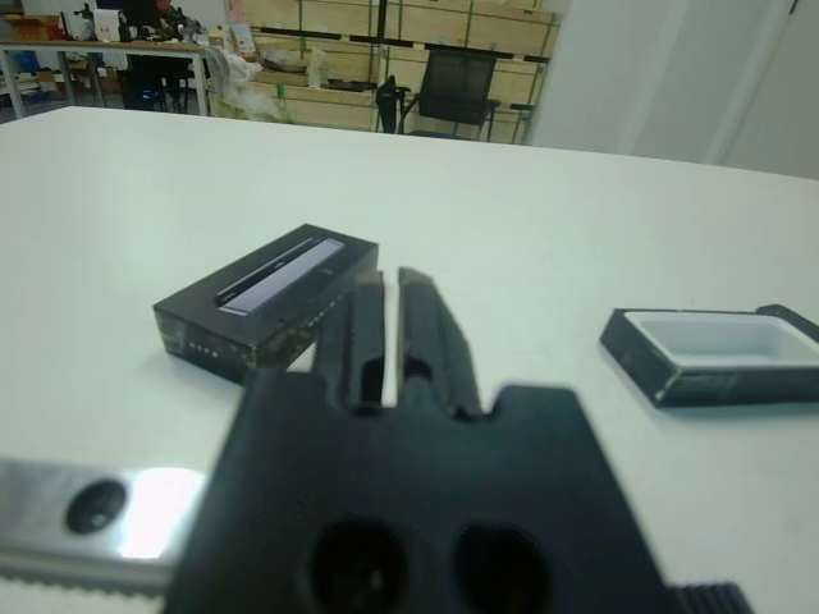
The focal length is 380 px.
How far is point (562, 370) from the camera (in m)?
0.190
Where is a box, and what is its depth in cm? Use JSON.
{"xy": [254, 314], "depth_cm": 16.7}
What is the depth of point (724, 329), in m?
0.199
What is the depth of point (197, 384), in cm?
16.1
